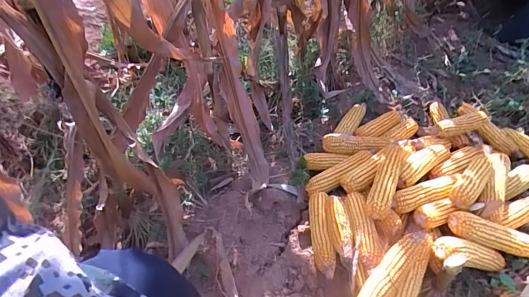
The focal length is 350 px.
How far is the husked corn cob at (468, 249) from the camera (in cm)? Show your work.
Edge pixels: (432, 247), (505, 263)
True size ~ 16.4 cm
Size in the image = sqrt((505 - 432)**2 + (263 - 247)**2) = 75 px
Depth = focal length * true size / size in the image = 350 * 16.4 / 75 = 76.5 cm
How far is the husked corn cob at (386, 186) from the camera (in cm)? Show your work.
Edge pixels: (396, 142), (373, 219)
True size ~ 18.9 cm
Size in the image = sqrt((396 - 373)**2 + (219 - 142)**2) = 80 px
Depth = focal length * true size / size in the image = 350 * 18.9 / 80 = 82.7 cm
